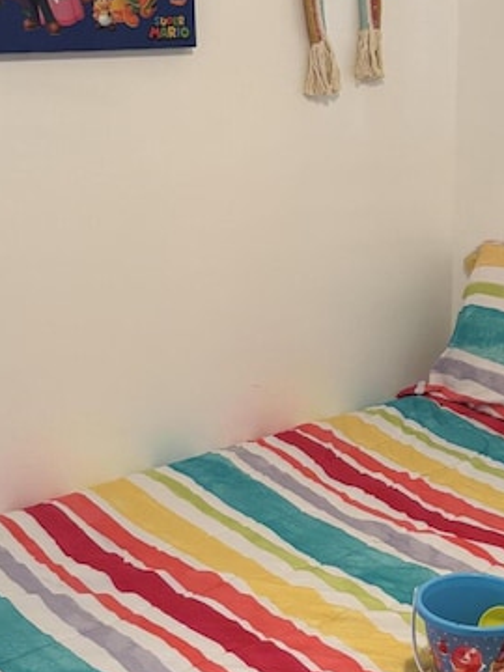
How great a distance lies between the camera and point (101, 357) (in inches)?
101

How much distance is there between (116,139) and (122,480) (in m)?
0.71

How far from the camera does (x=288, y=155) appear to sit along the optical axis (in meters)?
2.79

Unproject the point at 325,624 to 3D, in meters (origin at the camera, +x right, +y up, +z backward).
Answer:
(0.12, -0.47, -1.94)

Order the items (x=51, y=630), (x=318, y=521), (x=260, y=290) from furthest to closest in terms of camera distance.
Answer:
(x=260, y=290) > (x=318, y=521) > (x=51, y=630)

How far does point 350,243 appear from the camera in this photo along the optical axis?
9.67 feet

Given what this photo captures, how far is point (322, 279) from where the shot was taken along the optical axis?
291cm

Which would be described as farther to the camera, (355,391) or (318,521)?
(355,391)

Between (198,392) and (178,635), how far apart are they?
89 cm

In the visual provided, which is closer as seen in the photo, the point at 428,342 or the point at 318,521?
the point at 318,521

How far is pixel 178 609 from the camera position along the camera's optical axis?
2.02 metres

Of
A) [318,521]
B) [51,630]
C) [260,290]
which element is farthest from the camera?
[260,290]

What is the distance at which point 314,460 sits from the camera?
104 inches

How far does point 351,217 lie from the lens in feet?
9.62

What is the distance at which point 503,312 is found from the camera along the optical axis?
9.12 ft

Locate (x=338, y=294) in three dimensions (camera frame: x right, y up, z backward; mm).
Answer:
(213, 102, -2949)

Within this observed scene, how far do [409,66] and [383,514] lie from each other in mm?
1196

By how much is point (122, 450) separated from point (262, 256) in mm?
550

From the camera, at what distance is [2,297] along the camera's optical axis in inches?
94.7

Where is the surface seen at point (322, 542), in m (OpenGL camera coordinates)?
(0.13, -0.39, -2.25)

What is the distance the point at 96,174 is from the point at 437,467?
0.94 meters

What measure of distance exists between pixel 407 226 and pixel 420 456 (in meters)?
0.69

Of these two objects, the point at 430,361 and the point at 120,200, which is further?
the point at 430,361
